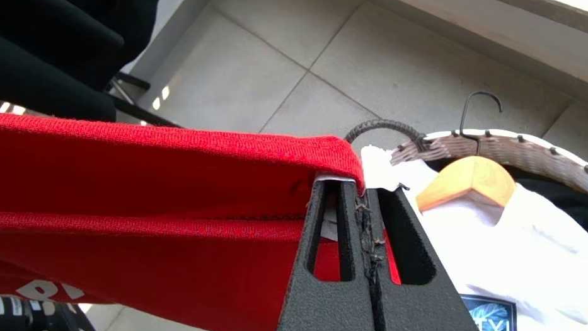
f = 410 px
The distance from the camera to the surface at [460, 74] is 88.8 centimetres.
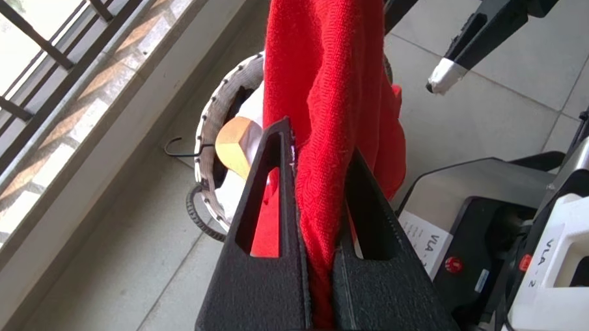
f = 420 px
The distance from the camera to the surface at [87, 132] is 86.6 centimetres.
